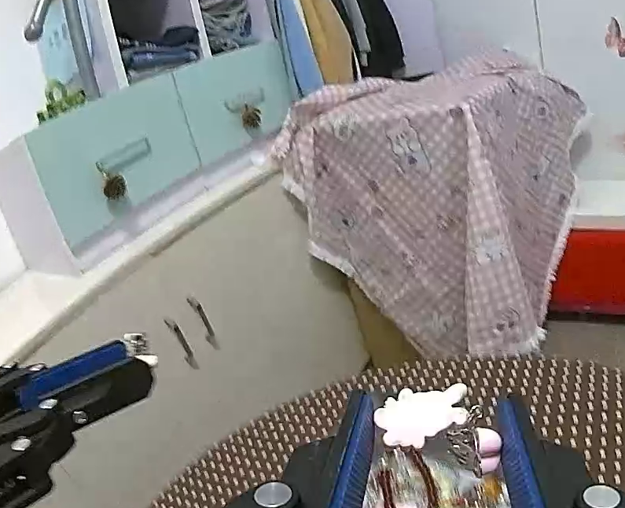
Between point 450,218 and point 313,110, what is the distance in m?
0.45

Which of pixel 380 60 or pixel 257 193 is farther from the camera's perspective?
pixel 380 60

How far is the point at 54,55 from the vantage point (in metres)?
1.02

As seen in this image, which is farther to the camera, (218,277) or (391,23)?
(391,23)

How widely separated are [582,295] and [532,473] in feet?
4.76

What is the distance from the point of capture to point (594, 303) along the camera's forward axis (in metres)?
1.30

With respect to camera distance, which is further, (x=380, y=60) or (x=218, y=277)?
(x=380, y=60)

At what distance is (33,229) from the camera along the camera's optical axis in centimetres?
94.7

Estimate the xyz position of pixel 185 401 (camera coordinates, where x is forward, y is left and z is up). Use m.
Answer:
(0.941, 0.269, -0.290)

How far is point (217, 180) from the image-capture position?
1129 mm

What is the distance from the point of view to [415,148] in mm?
996

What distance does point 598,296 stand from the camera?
1.27 meters

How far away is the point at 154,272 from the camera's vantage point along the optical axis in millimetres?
896

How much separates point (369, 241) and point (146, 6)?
852mm

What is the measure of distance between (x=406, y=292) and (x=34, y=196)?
882 millimetres

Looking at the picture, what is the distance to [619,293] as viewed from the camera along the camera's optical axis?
122.9 centimetres

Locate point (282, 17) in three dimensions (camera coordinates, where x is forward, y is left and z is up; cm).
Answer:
(121.4, 11.1, 63.6)
